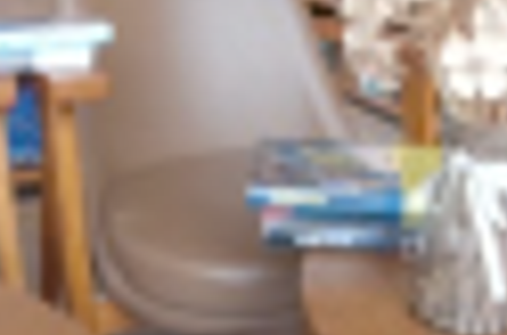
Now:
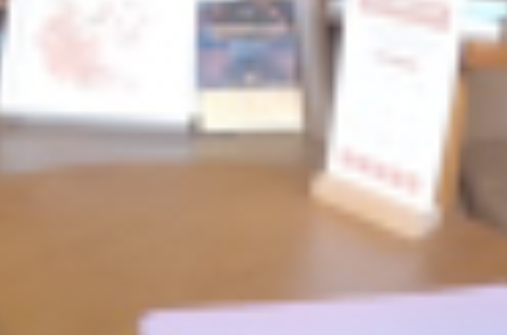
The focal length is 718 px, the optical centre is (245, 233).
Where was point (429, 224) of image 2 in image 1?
out of view
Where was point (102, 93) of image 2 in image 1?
out of view
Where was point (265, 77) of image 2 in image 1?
out of view
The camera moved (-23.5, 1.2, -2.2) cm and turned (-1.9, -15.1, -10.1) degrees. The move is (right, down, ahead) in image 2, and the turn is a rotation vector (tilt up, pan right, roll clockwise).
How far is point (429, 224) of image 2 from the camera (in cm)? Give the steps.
Match in image 1: out of view, so can't triangulate
Depth ≈ 56.7 cm
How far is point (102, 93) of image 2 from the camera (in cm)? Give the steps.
Match in image 1: out of view, so can't triangulate
Depth ≈ 101.0 cm
